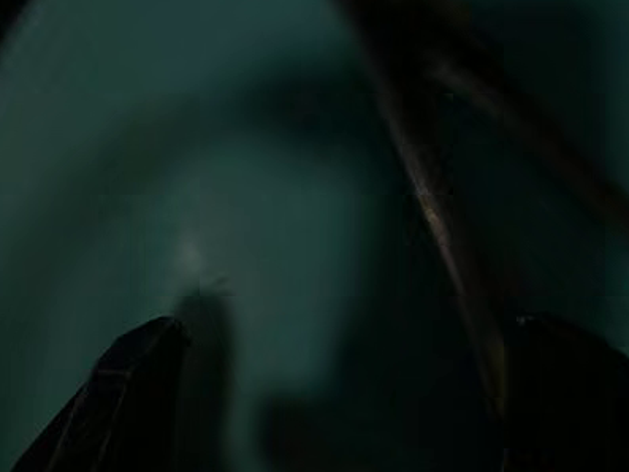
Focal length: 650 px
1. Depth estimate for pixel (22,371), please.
12.4 centimeters.
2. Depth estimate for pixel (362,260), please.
11.5 centimeters.
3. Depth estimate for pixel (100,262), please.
13.3 centimeters.
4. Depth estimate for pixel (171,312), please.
12.1 centimeters.
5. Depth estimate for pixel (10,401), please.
12.0 centimeters.
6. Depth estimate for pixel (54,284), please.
13.1 centimeters.
